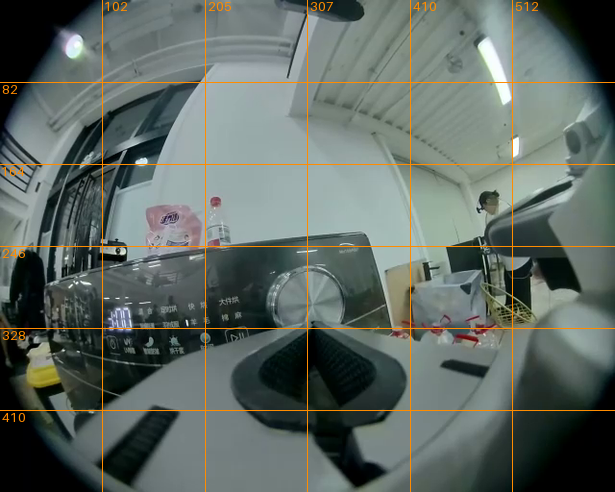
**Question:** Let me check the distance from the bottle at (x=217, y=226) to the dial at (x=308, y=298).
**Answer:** 35.1 centimeters

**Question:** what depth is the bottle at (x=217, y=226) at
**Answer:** 34.5 centimeters

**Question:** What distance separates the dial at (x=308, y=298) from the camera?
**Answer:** 11.7 centimeters

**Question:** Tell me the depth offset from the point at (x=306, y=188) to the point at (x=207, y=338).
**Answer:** -97.1 centimeters

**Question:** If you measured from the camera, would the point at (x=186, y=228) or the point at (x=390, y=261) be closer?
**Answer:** the point at (x=186, y=228)

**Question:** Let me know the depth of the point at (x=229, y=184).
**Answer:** 88.9 centimeters

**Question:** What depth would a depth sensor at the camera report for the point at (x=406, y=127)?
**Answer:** 162.8 centimeters

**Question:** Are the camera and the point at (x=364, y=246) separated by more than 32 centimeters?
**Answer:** no

